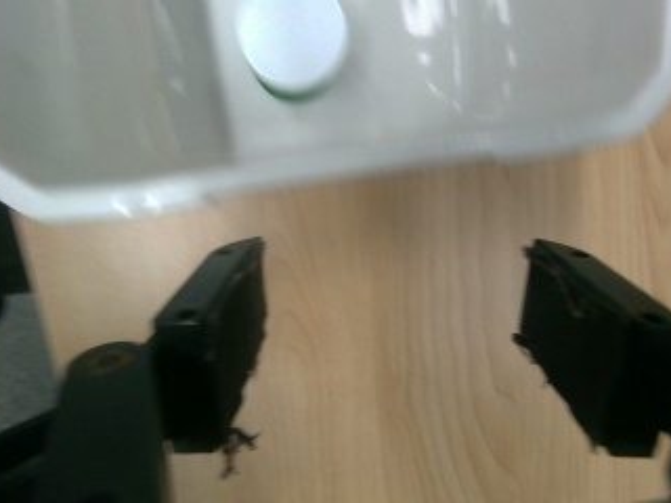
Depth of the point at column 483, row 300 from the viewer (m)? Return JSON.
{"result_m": 0.260}

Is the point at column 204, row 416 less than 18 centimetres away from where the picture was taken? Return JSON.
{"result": true}

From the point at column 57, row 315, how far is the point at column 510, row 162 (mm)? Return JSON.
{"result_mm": 252}

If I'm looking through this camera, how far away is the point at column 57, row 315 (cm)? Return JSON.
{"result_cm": 23.9}

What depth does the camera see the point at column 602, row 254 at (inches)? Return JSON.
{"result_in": 10.2}

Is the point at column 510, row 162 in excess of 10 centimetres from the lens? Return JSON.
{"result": true}

